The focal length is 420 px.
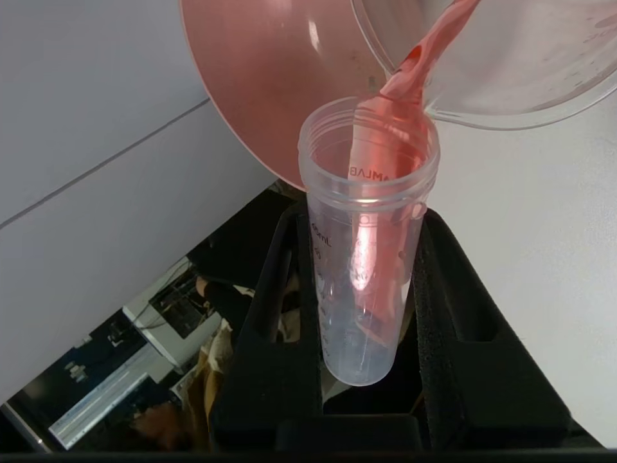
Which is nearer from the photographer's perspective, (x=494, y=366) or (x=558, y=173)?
(x=494, y=366)

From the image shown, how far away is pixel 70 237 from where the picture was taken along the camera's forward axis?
0.422 metres

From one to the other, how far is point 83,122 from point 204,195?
0.292 m

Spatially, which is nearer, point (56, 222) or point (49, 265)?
point (56, 222)

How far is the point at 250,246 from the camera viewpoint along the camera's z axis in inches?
47.12

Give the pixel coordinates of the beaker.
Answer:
[518,58]

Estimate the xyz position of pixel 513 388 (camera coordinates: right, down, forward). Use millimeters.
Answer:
(34, 26, 67)

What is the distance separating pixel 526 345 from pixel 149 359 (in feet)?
8.334

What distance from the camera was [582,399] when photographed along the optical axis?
0.331m

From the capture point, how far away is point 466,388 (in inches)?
2.67

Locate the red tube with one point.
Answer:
(365, 244)

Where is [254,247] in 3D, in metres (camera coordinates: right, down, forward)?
(-0.153, 0.045, 1.199)

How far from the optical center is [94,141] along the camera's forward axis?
35.0 cm

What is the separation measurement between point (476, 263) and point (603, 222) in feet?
0.353

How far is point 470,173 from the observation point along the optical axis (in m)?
0.272

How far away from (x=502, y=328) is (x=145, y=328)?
259.9 centimetres

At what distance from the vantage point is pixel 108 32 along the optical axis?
287 mm

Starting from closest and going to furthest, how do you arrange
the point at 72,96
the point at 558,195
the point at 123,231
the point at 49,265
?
the point at 558,195
the point at 72,96
the point at 49,265
the point at 123,231

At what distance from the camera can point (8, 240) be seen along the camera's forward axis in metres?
0.354
